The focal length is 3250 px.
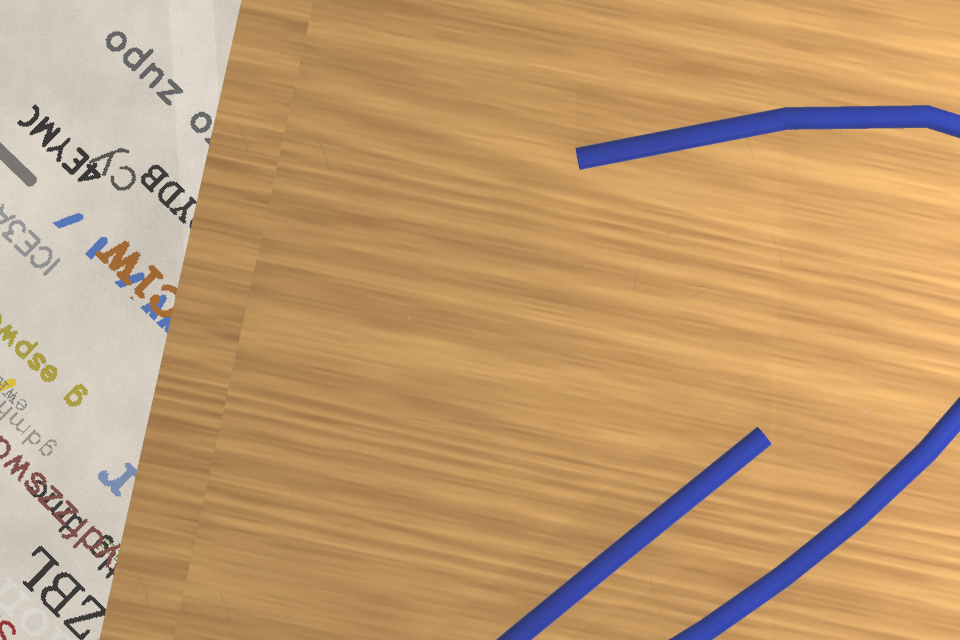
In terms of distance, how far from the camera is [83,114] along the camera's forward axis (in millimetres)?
1237

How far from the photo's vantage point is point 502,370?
0.71 metres

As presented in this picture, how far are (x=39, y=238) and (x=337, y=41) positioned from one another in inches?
20.68

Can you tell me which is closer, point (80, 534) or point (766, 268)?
point (766, 268)

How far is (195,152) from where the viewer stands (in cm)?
123.4

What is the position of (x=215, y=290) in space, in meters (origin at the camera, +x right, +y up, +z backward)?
(-0.059, 0.007, -0.719)

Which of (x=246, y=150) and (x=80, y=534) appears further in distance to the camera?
(x=80, y=534)

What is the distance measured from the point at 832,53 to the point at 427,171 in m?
0.09

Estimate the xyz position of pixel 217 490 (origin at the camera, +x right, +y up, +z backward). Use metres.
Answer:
(-0.058, -0.038, -0.714)

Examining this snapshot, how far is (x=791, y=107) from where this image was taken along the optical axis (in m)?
0.72

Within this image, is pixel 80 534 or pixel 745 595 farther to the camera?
pixel 80 534

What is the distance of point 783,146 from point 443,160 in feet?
0.25

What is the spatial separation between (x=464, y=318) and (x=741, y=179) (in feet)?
0.23

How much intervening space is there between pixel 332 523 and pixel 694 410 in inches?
3.28

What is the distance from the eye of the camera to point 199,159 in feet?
4.05

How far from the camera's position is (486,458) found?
71.3cm

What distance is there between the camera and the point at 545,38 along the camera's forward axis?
724 mm

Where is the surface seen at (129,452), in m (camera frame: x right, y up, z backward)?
(-0.132, -0.050, -1.221)

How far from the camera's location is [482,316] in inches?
28.23

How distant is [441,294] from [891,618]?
12.1cm

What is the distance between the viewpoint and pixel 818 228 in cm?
71.7
